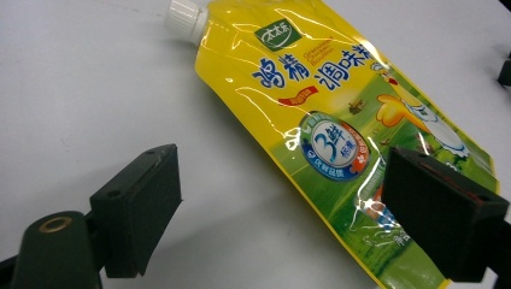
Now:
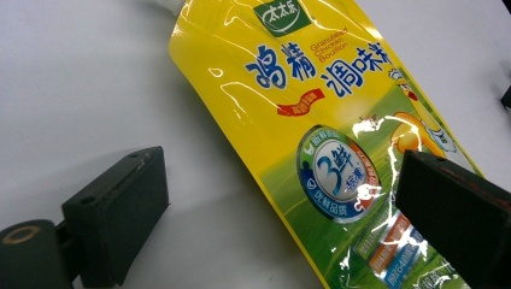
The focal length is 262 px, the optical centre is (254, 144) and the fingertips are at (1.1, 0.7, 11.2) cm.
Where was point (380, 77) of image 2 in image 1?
[363, 70]
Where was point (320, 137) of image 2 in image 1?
[315, 120]
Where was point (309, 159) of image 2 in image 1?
[307, 136]
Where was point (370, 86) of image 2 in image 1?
[355, 78]
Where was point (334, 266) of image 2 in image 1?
[336, 214]
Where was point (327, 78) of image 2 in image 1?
[319, 77]
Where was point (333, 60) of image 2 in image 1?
[322, 63]
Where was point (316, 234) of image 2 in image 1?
[318, 190]
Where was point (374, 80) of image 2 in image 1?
[358, 73]
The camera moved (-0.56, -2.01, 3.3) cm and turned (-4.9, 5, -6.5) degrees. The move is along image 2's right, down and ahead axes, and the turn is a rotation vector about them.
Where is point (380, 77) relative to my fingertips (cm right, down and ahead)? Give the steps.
In image 1: (363, 70)
Lens distortion: small
Corrected for the turn = (363, 70) rotated by (4.9, -5, 6.5) degrees = (348, 60)
Shift in x = 348 - 380 = -32 px
Pixels from centre = 348 - 254 = 94 px
Depth = (focal length * move right - pixels from centre * move ahead) / shift = (262 * (-0.56) - 94 * 3.3) / (-32) = (-146.72 - 310.2) / (-32) = -456.92 / (-32) = 14.3 cm
Right of the camera = (x - centre x) * depth / focal length = (380 - 254) * 14.3 / 262 = 6.9 cm
Down from the camera = (y - centre y) * depth / focal length = (77 - 144) * 14.3 / 262 = -3.7 cm
From the fingertips = (right, down, depth) - fingertips = (6.9, -3.7, 14.3) - (1.1, 0.7, 11.2) = (5.8, -4.4, 3.1) cm
Between the fingers? no
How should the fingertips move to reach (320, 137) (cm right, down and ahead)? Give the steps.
In image 1: (315, 120)
Lens distortion: small
Corrected for the turn = (315, 120) rotated by (4.9, -5, 6.5) degrees = (295, 104)
Shift in y = 104 - 137 = -33 px
Pixels from centre = 104 - 144 = -40 px
Depth = (focal length * move down - pixels from centre * move ahead) / shift = (262 * (-2.01) - (-40) * 3.3) / (-33) = (-526.62 - (-132)) / (-33) = -394.62 / (-33) = 12.0 cm
Right of the camera = (x - centre x) * depth / focal length = (320 - 254) * 12.0 / 262 = 3.0 cm
Down from the camera = (y - centre y) * depth / focal length = (137 - 144) * 12.0 / 262 = -0.3 cm
From the fingertips = (right, down, depth) - fingertips = (3.0, -0.3, 12.0) - (1.1, 0.7, 11.2) = (1.9, -1.0, 0.8) cm
Between the fingers? maybe
